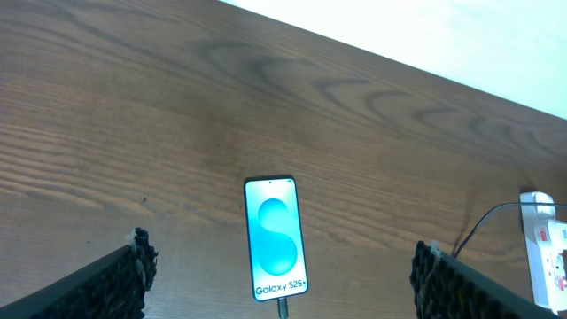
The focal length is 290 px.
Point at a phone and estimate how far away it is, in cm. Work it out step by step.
Location: (278, 266)
Endpoints: (270, 176), (281, 297)
Span in pixels = sqrt((281 - 270)**2 + (297 - 176)**2) = 121 px
Physical span ~ 16.1 cm
Distance from the camera = focal length * physical span / span in pixels = 290 * 16.1 / 121 = 38.6 cm
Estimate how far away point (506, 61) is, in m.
0.525
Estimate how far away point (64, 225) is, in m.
0.329
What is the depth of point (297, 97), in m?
0.466
